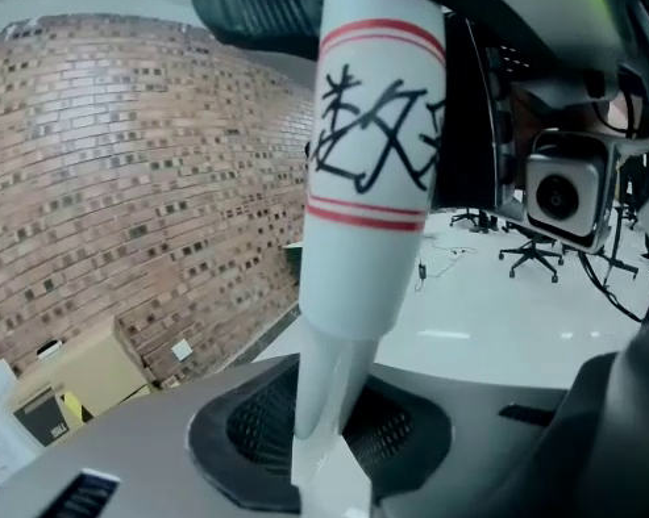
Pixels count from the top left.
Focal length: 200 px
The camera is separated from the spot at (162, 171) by eighty-one centimetres.
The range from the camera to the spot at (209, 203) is one hundred seven centimetres.
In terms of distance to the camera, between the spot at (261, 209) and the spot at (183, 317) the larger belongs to the spot at (261, 209).
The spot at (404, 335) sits one hundred twenty-four centimetres from the camera.
